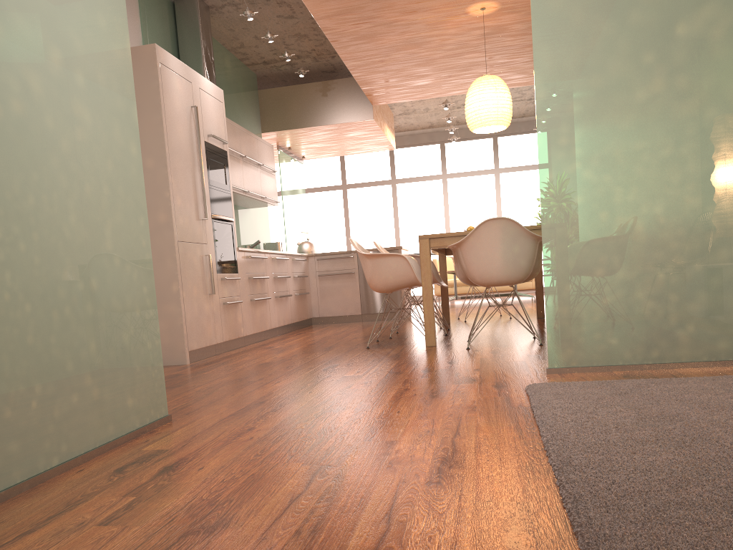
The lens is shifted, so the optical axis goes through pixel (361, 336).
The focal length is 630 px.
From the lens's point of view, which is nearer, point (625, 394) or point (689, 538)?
point (689, 538)

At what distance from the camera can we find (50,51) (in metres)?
2.01

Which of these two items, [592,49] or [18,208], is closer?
[18,208]

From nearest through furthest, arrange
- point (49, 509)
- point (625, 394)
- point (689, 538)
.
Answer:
point (689, 538) < point (49, 509) < point (625, 394)

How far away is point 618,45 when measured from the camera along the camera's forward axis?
2874 millimetres

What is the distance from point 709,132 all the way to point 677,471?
2.01 meters

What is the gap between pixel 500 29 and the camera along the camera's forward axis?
19.7 ft

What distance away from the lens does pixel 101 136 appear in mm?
2255

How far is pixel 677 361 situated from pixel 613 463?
64.5 inches

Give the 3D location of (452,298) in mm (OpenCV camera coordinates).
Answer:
(1427, -592, 9998)

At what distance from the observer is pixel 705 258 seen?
289 centimetres

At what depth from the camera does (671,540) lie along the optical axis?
112 centimetres

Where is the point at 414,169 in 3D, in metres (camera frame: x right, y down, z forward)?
(1.06, -3.34, 12.64)

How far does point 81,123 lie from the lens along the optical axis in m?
2.15

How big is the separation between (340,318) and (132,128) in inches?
220

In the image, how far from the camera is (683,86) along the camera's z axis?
284cm

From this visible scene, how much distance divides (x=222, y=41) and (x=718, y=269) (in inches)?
249

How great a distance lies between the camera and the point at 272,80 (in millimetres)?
8875

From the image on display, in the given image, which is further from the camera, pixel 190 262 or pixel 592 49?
pixel 190 262

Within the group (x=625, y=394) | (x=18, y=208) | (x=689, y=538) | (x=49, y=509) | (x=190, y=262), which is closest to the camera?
(x=689, y=538)

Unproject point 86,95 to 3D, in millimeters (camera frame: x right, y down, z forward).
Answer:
(-950, -832, 2184)

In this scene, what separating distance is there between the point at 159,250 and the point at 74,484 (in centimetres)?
303

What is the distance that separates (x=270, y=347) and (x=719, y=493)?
4.41 m
